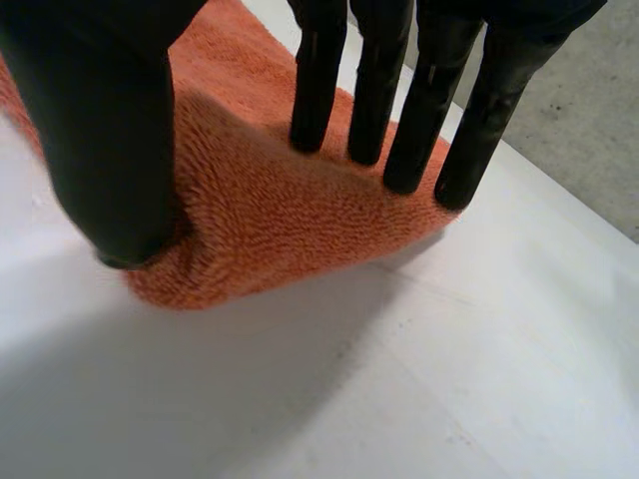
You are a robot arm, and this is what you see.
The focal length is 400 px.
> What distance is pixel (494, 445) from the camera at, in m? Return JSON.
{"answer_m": 0.147}
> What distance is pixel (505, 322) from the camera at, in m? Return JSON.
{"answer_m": 0.212}
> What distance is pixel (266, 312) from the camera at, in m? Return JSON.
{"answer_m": 0.139}
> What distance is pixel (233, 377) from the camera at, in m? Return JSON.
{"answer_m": 0.116}
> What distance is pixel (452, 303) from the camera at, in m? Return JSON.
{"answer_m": 0.200}
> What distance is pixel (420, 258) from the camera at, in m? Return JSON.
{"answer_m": 0.216}
